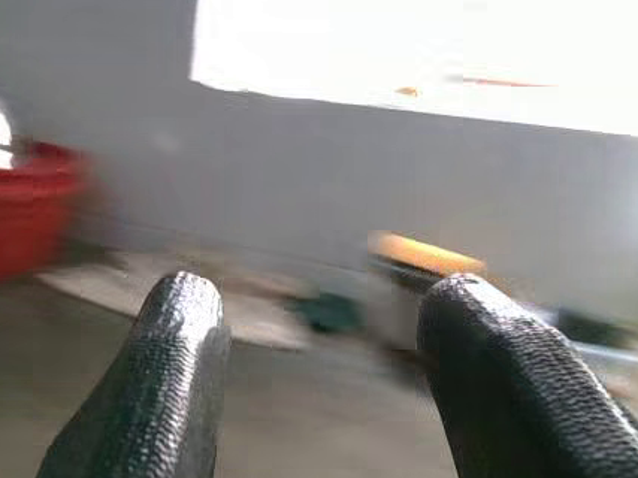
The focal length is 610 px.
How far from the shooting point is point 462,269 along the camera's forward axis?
17.31 inches

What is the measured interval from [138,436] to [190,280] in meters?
0.040

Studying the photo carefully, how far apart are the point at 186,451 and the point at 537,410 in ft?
0.124

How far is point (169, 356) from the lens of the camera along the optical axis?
70 mm

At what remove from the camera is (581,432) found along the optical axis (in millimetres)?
63

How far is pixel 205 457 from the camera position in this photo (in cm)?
7.1

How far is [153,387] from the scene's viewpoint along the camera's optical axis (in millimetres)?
65

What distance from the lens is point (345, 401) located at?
0.393m

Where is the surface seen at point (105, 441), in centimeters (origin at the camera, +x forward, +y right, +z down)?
(5.9, -2.1, 2.0)

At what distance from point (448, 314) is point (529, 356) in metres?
0.021

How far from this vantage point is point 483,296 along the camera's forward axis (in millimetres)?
91

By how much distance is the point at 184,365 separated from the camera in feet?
0.229

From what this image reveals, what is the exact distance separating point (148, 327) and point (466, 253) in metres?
0.512

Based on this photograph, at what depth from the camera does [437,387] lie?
0.098 meters

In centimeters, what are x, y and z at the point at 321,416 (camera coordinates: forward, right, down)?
(36.9, 0.1, 10.8)

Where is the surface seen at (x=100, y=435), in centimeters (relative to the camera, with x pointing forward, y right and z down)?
(6.0, -2.2, 2.0)

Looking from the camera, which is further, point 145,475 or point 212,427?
point 212,427

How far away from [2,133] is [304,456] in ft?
1.165
